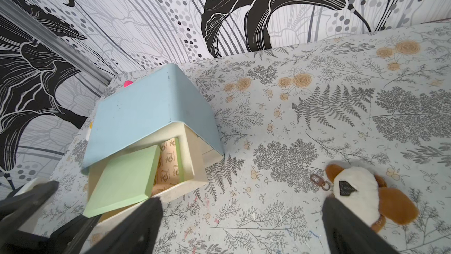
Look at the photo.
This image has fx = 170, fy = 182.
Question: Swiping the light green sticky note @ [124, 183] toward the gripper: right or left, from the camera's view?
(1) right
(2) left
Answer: (1)

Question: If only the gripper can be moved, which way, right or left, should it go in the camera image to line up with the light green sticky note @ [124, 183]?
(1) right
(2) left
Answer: (2)

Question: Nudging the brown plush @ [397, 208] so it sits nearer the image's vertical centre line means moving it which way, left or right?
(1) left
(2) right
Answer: (1)

